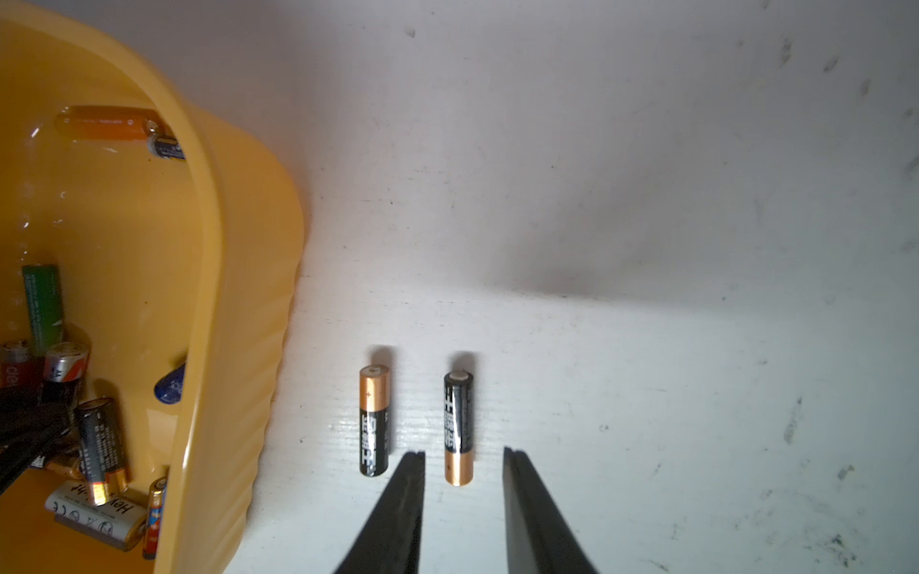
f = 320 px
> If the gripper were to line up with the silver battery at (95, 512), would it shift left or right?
Left
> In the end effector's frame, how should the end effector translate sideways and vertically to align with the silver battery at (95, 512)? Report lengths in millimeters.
188mm left; 84mm down
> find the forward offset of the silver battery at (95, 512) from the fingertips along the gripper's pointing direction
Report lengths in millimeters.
35mm
